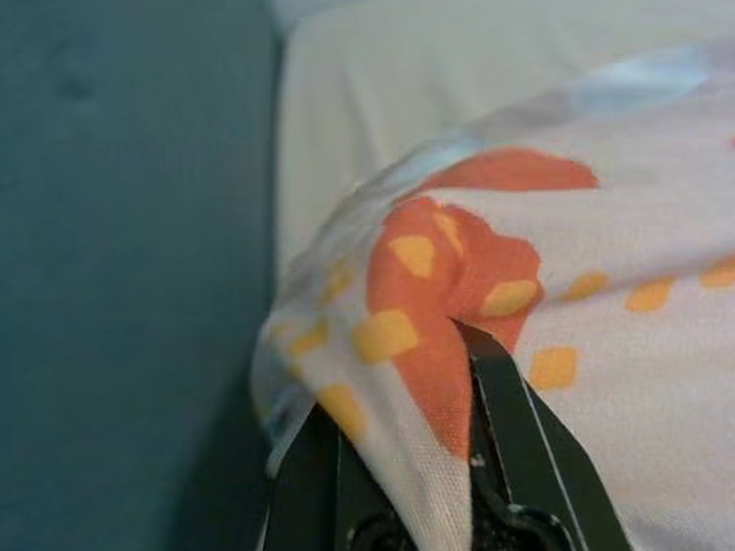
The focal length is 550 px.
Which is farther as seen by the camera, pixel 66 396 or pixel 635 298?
pixel 66 396

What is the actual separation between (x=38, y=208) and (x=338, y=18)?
74.3cm

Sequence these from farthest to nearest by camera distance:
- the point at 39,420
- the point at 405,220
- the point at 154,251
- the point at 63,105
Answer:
the point at 154,251 > the point at 63,105 > the point at 39,420 > the point at 405,220

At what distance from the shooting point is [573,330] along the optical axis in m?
0.11

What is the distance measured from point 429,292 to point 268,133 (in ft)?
1.77

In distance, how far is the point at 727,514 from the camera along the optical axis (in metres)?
0.09

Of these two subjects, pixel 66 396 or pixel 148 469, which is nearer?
pixel 66 396

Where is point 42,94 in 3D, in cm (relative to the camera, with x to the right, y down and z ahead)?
(-13.2, -7.3, 22.4)

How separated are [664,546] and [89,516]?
0.684ft

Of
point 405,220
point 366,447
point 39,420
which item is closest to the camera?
point 366,447

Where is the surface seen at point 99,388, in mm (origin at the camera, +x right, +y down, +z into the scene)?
(-112, 47, 228)

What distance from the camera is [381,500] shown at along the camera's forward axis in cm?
6.3

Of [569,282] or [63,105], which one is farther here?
[63,105]

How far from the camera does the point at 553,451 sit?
6.8cm

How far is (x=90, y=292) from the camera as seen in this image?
231 millimetres

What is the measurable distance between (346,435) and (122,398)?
0.20 metres

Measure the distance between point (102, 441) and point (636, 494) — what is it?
0.21 m

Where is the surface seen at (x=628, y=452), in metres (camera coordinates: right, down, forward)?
(0.043, 0.030, 0.092)

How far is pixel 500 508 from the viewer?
0.198 feet

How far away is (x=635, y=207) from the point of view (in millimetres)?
118

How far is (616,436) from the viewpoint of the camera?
94 mm

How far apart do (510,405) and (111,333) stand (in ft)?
0.70

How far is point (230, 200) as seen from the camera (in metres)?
0.42
